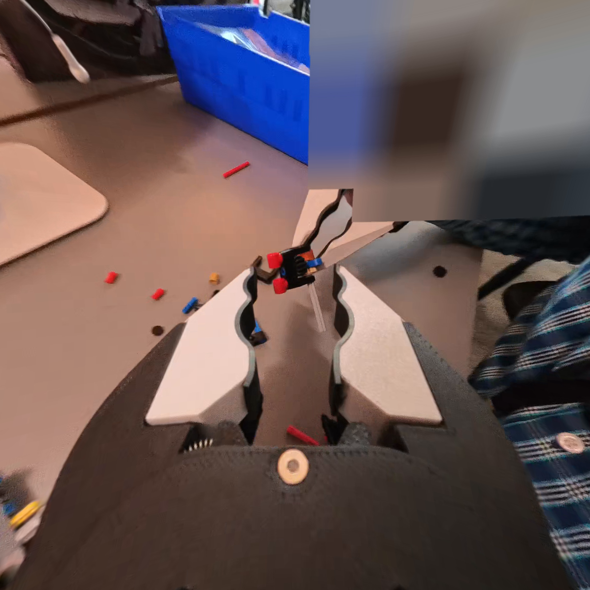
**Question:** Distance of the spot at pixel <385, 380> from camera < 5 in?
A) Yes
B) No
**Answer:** A) Yes

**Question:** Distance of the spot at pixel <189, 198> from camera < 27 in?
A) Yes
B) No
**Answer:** A) Yes

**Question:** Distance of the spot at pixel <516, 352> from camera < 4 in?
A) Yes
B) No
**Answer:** B) No

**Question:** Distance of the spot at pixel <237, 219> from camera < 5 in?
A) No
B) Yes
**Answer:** A) No

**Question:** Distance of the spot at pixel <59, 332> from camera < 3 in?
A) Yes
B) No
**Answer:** B) No

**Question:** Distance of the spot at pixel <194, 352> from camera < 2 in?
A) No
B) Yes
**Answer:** A) No

